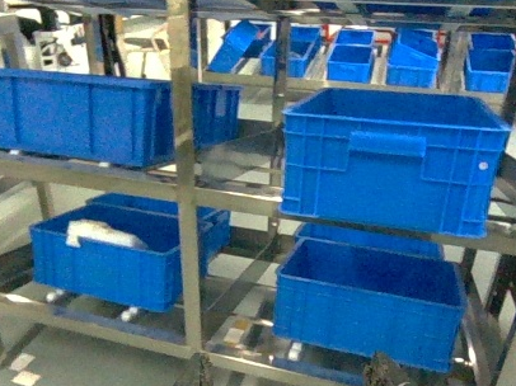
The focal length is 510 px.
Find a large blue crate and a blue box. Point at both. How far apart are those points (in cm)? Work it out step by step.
Large blue crate: pixel (378, 158), depth ≈ 74.5 cm
Blue box: pixel (112, 272), depth ≈ 131.5 cm
Offset across the image ≈ 56.2 cm
Depth offset = 131.5 − 74.5 = 57.0 cm
Distance = √(offset across the image² + depth offset²) = √(56.2² + 57.0²) = 80.0 cm
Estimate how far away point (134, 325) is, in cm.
126.9
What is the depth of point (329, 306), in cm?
116.6
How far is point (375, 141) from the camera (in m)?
0.724
